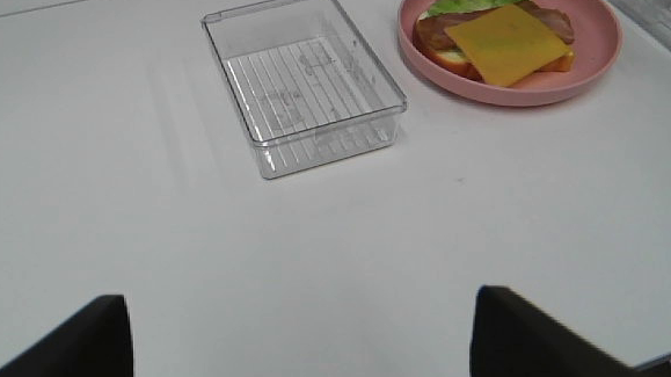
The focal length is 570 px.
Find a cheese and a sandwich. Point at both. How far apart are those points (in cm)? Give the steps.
Cheese: at (507, 43), depth: about 54.0 cm
Sandwich: at (483, 31), depth: about 54.7 cm
Offset in the image plane: about 2.3 cm
Depth offset = 54.7 - 54.0 = 0.7 cm
Distance = sqrt(offset in the image plane^2 + depth offset^2) = sqrt(2.3^2 + 0.7^2) = 2.4 cm
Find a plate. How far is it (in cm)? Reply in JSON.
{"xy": [595, 22], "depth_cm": 57.1}
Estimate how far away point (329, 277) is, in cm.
41.1
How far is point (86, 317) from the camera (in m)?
0.104
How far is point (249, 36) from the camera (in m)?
0.583
